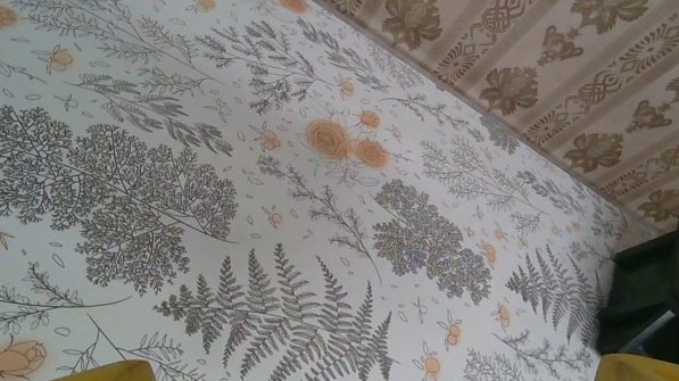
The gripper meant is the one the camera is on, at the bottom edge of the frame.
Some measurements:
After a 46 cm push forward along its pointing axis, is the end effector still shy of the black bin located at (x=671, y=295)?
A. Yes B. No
B.
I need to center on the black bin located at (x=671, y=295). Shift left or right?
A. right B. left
A.
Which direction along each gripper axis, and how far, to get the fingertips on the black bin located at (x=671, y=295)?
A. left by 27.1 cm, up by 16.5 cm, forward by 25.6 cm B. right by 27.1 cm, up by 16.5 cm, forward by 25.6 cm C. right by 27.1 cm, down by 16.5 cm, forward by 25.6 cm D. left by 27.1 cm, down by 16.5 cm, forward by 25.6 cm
C.
